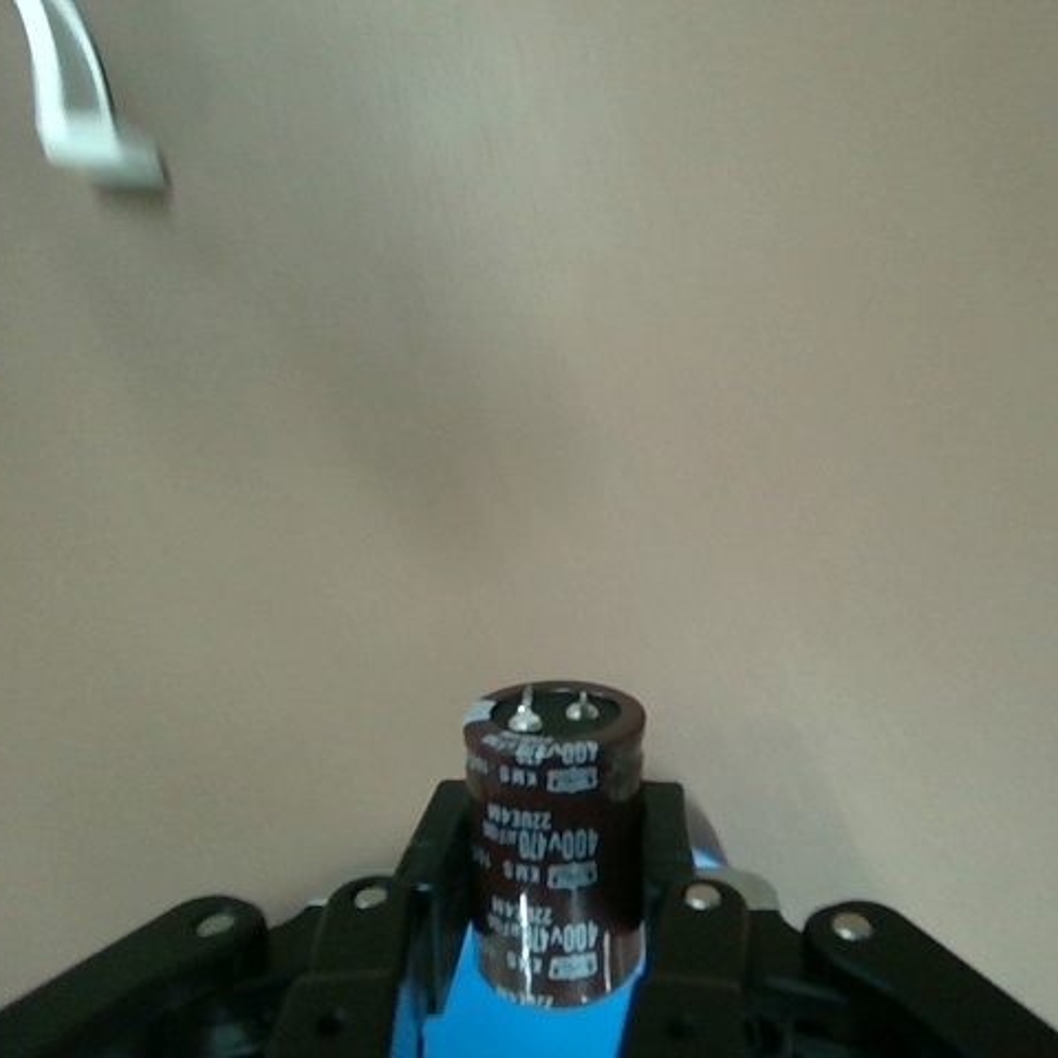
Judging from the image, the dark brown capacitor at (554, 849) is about 2 in long.
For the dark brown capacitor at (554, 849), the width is 1 in.
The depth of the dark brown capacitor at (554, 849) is 5 in.
